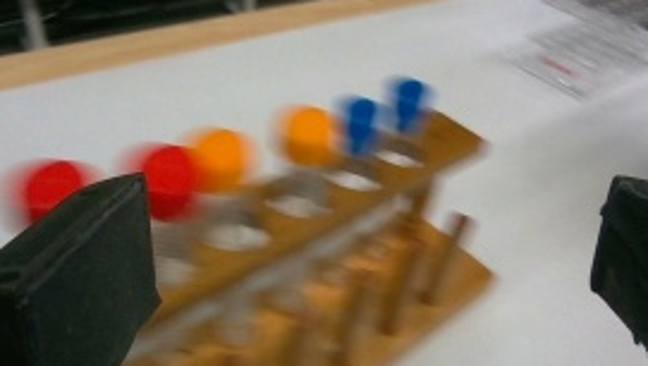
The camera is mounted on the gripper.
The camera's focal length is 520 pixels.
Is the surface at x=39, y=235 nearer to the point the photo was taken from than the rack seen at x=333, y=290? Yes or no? yes
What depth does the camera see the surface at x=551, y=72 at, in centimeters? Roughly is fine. approx. 51 centimeters
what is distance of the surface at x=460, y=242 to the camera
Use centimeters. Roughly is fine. approx. 23 centimeters
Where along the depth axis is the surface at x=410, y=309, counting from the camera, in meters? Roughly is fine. approx. 0.26 meters
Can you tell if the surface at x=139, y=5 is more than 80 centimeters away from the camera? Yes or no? yes
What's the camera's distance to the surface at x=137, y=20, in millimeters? approx. 1868 millimeters
